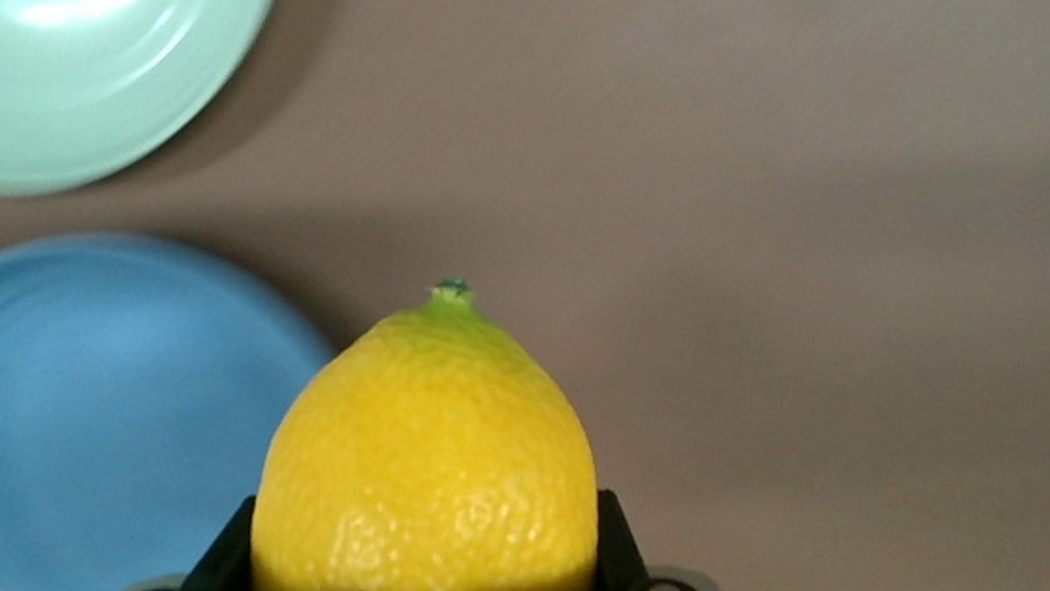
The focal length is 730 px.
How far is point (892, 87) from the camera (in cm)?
24.8
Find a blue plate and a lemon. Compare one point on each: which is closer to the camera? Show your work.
Blue plate: pixel (83, 396), depth ≈ 28.2 cm
Lemon: pixel (426, 512), depth ≈ 10.8 cm
Comparison: 10.8 < 28.2
Answer: lemon
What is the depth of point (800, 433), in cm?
27.1
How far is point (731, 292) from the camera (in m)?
0.264
